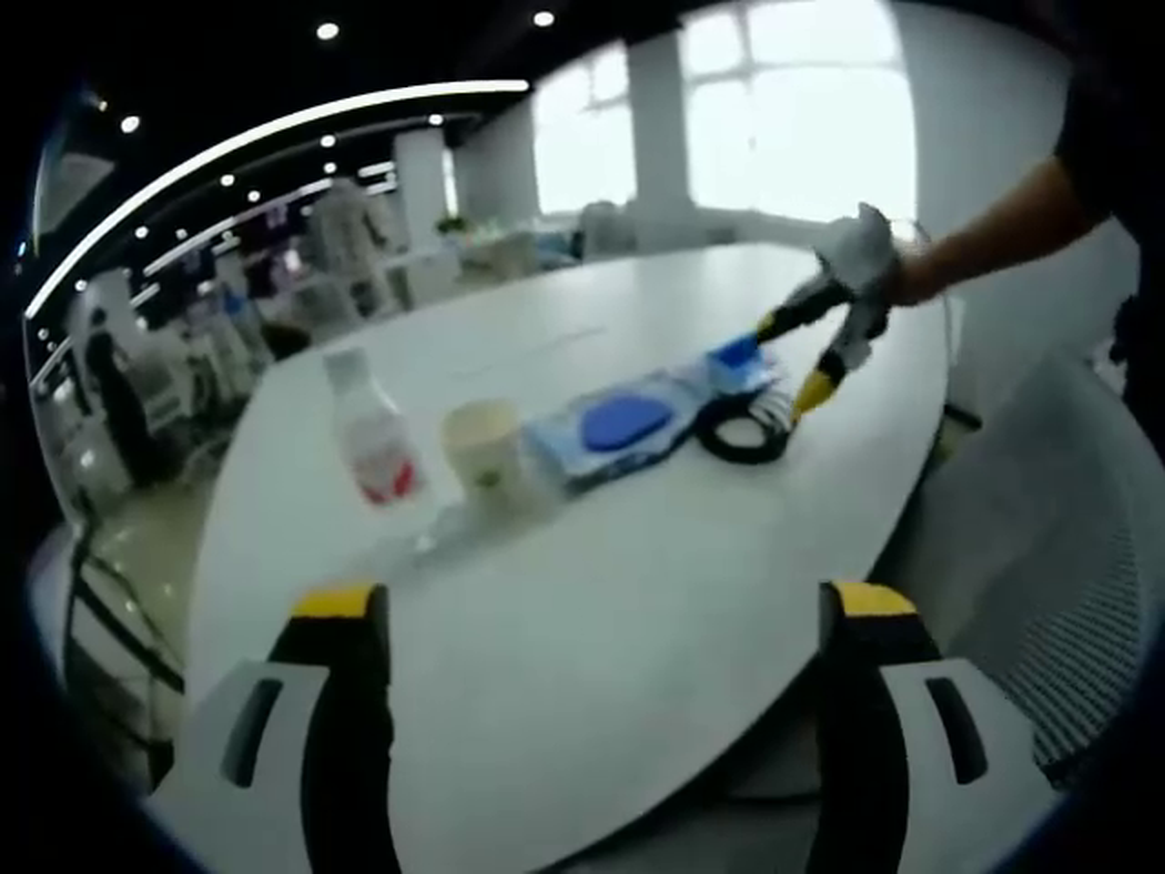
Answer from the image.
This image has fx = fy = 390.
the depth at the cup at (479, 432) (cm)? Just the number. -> 30.3
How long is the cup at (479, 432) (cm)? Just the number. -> 9.3
